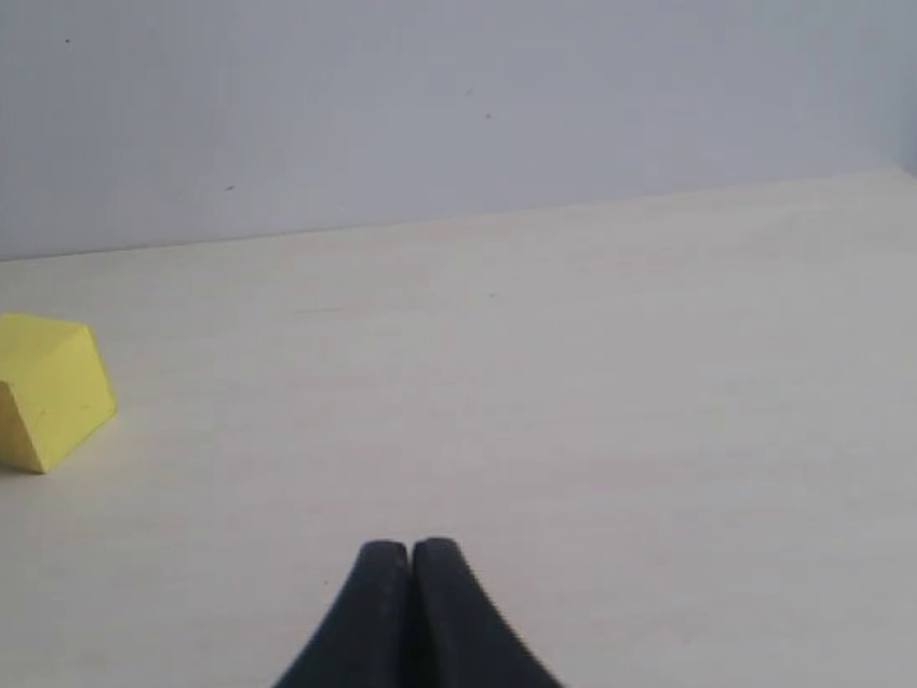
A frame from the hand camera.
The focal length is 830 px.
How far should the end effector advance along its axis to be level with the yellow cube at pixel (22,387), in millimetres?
about 294 millimeters
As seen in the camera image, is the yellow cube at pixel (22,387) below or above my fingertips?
above
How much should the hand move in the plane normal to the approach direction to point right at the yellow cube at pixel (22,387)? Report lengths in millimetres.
189 millimeters to the left / 82 millimeters down
